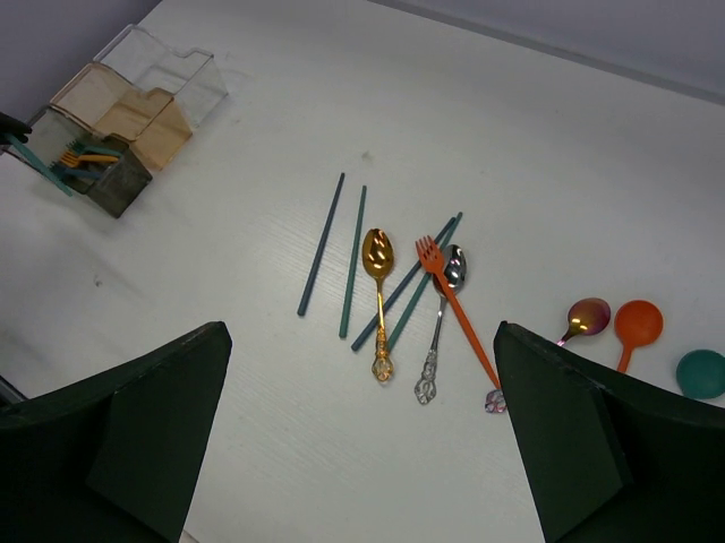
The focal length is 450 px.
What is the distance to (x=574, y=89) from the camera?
0.558m

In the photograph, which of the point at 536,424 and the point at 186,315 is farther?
the point at 186,315

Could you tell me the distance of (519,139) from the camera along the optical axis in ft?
1.759

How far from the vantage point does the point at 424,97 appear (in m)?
0.581

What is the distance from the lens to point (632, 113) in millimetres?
533

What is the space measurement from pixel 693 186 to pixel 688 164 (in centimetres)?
2.9

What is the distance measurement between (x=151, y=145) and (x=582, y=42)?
22.39 inches

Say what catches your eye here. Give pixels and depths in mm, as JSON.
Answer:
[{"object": "worktop", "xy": [510, 136], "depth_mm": 540}]

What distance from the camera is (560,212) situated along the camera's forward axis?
49.0 centimetres

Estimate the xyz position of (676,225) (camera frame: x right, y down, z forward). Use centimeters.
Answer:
(33.7, -4.7, 46.7)

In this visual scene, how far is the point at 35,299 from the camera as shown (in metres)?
0.523

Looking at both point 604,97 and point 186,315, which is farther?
point 604,97

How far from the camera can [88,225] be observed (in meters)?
0.559

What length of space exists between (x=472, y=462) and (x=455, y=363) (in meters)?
0.089

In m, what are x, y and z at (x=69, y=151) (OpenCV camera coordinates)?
(-0.396, -0.163, 0.606)

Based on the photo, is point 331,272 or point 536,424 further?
point 331,272

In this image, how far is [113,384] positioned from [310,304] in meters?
0.390

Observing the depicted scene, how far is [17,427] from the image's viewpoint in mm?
62
